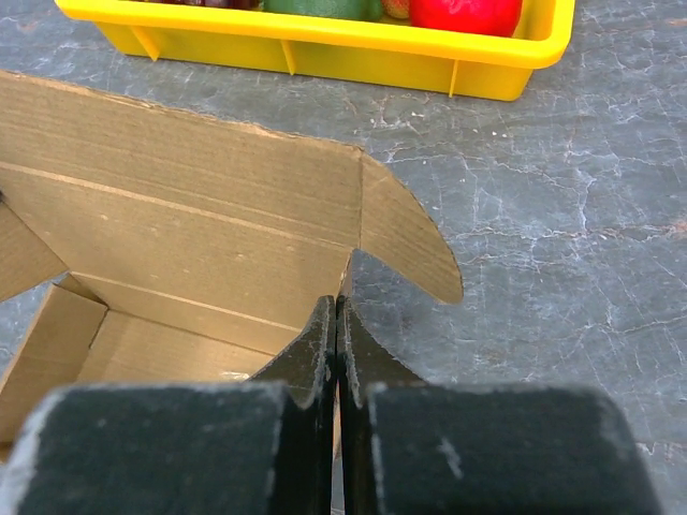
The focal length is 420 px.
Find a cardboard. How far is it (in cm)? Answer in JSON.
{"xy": [201, 231], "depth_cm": 17.0}
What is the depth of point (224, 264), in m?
0.188
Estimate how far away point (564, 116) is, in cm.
30.2
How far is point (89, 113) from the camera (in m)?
0.131
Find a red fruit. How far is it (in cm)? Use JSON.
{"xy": [476, 16], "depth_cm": 26.8}
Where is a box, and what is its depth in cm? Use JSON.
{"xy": [392, 54], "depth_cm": 28.6}
